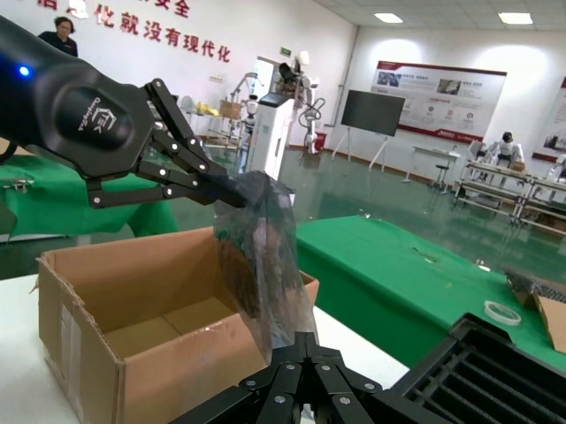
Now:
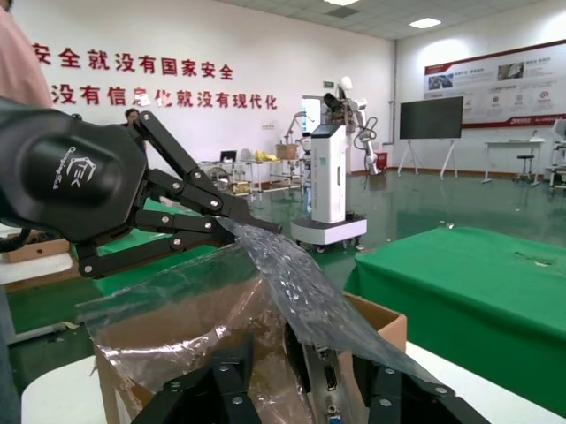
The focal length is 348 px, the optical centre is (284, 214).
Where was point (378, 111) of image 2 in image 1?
[327, 92]
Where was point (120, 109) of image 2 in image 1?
[50, 14]
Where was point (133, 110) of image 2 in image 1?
[65, 20]
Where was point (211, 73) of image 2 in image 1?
[165, 4]
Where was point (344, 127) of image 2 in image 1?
[293, 101]
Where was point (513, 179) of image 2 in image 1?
[428, 184]
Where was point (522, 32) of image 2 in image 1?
[466, 53]
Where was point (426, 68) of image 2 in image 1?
[379, 62]
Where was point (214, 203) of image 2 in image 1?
[202, 167]
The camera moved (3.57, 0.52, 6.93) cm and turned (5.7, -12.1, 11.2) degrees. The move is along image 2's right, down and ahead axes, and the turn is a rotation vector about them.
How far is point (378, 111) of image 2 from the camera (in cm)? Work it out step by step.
Same point in image 1: (327, 92)
Lens distortion: small
Without the rotation = (327, 92) rotated by (-5.7, 12.1, -11.2) degrees = (380, 112)
Disparity in x = 380 - 378 = 2 px, too small to triangulate
Depth by eye ~ 770.3 cm
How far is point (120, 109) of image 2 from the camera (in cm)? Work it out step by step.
Same point in image 1: (50, 14)
Lens distortion: small
Without the rotation = (50, 14) rotated by (-5.7, 12.1, -11.2) degrees = (126, 111)
Disparity in x = 126 - 120 = 6 px, too small to triangulate
Depth by eye ~ 527.8 cm
